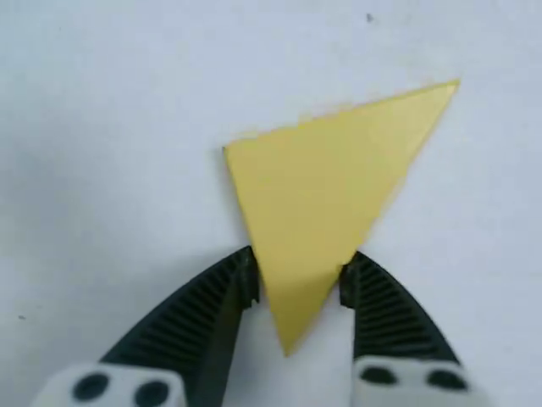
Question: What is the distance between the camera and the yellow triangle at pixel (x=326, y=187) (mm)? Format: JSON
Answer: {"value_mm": 129}

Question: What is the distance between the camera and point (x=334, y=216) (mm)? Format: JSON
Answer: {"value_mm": 130}

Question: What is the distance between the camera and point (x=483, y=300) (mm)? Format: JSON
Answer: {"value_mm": 149}

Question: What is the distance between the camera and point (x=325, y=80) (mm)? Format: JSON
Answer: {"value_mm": 133}

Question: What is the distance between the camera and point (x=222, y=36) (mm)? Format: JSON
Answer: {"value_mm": 129}

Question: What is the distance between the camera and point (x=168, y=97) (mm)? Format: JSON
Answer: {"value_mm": 133}

